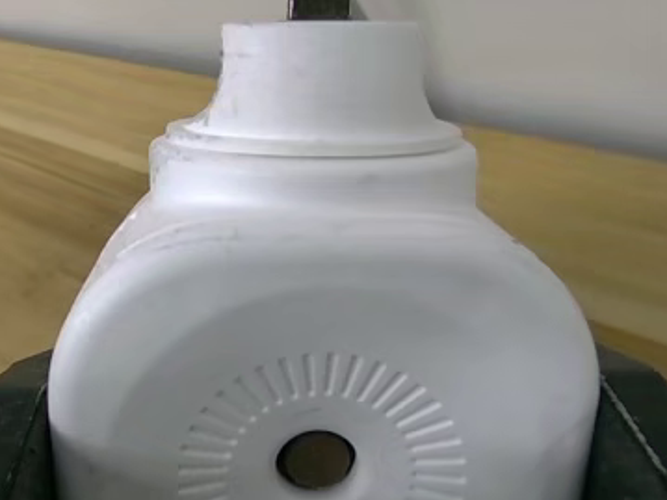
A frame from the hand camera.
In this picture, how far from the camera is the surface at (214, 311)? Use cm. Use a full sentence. The surface at (214, 311) sits 6.8 centimetres from the camera.
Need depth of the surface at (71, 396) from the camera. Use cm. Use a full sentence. The surface at (71, 396) sits 6.8 centimetres from the camera.
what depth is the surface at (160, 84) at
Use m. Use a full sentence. The estimated depth of the surface at (160, 84) from the camera is 0.354 metres.
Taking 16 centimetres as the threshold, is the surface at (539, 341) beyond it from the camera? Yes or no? No.
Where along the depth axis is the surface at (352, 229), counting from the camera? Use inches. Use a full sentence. The surface at (352, 229) is at a depth of 2.7 inches.
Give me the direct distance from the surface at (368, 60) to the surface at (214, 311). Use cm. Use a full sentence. The distance separating the surface at (368, 60) and the surface at (214, 311) is roughly 2.8 centimetres.
